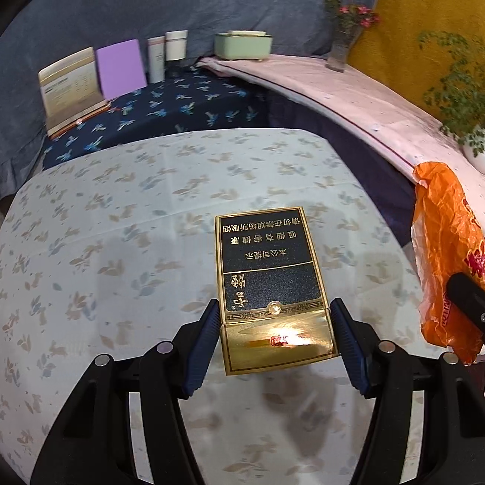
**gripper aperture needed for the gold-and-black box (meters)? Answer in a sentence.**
I'd put it at 0.055 m.

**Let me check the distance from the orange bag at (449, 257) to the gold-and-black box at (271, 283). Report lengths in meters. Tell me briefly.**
Just about 0.112 m.

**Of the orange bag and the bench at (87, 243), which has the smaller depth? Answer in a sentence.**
I'd say the orange bag.

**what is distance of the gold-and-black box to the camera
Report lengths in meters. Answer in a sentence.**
I'd say 0.116 m.

